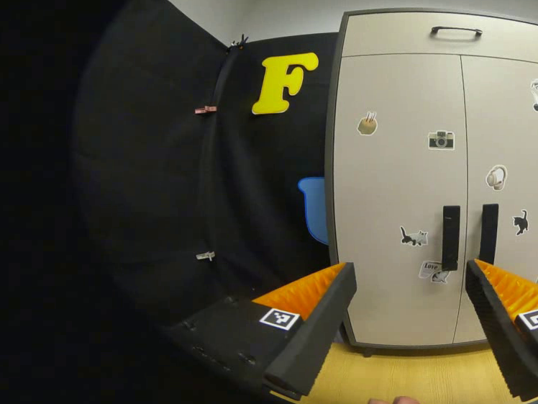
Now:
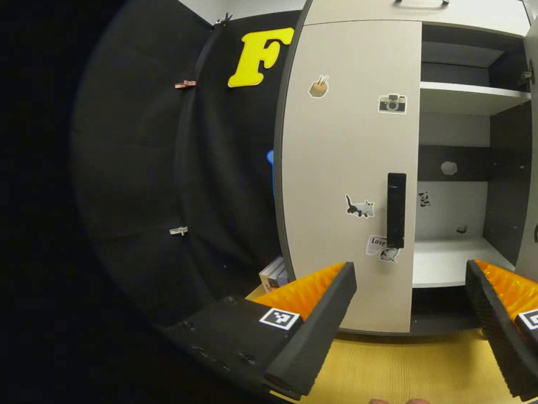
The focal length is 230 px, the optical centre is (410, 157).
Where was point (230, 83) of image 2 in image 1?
[254, 110]
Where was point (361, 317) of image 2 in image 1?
[405, 333]
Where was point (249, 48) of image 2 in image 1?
[271, 73]
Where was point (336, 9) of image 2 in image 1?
[373, 39]
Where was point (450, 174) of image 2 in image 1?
hidden
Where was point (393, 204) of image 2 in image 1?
[448, 233]
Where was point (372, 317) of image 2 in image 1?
[417, 332]
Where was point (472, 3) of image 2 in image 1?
[502, 32]
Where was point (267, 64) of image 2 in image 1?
[292, 91]
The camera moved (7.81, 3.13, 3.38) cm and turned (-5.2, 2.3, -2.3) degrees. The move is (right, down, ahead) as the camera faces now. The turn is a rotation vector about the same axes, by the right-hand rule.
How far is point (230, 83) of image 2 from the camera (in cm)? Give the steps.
In image 1: (254, 110)
Lens distortion: too large to triangulate
Depth by eye ≈ 71.5 cm
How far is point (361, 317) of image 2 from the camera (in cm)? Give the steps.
In image 1: (405, 333)
Lens distortion: too large to triangulate
Depth by eye ≈ 42.8 cm
